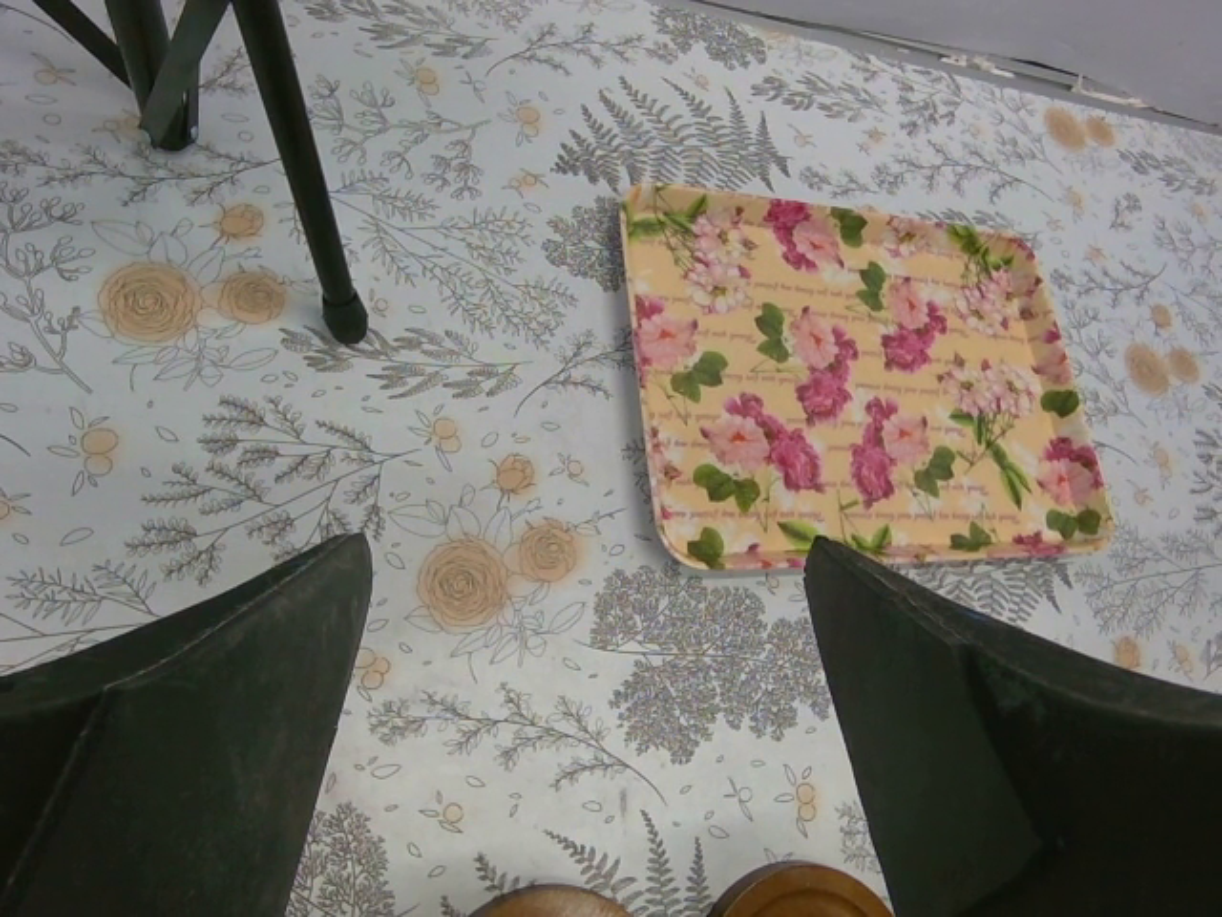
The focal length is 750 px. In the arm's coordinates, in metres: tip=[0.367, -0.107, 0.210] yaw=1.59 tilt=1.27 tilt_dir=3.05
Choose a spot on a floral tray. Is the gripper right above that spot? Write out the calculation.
Floral tray: pixel (860, 377)
Spot straight below the gripper: (444, 660)
Gap right in the image ≈ 0.220 m
Gap up in the image ≈ 0.166 m
Image right, in the arm's axes = (cos(yaw), sin(yaw)) = (cos(1.59), sin(1.59)) = (-0.019, 1.000)
Image up, in the arm's axes = (-sin(yaw), cos(yaw)) = (-1.000, -0.019)
Move = gap right × image right + gap up × image up = 0.220 × (-0.019, 1.000) + 0.166 × (-1.000, -0.019) = (-0.170, 0.217) m
Goal = tip + move = (0.367, -0.107) + (-0.170, 0.217) = (0.197, 0.110) m
Distance to move = √((-0.170)² + 0.217²) = 0.276 m
Lined up (within 0.02 m)? 0.276 ≥ 0.02, so no
